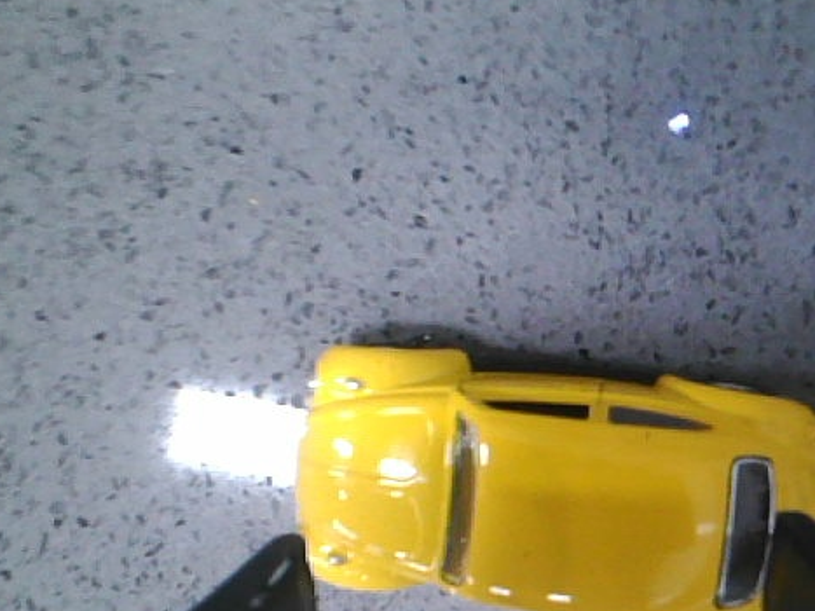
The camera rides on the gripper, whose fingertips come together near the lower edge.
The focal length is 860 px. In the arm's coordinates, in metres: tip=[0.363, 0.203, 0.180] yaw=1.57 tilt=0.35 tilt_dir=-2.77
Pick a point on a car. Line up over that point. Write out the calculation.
Car: at (562, 496)
Where the gripper would land: (575, 536)
Error right in the image ~ -0.002 m
Error up in the image ~ 0.007 m
Image right, in the arm's axes = (cos(yaw), sin(yaw)) = (cos(1.57), sin(1.57)) = (0.001, 1.000)
Image up, in the arm's axes = (-sin(yaw), cos(yaw)) = (-1.000, 0.001)
Move = error right * image right + error up * image up = -0.002 * (0.001, 1.000) + 0.007 * (-1.000, 0.001) = (-0.007, -0.002) m
Goal = tip + move = (0.363, 0.203) + (-0.007, -0.002) = (0.356, 0.201) m
Distance to move = sqrt((-0.007)**2 + (-0.002)**2) = 0.007 m
Lined up before the move (within 0.02 m)? 0.007 < 0.02, so yes
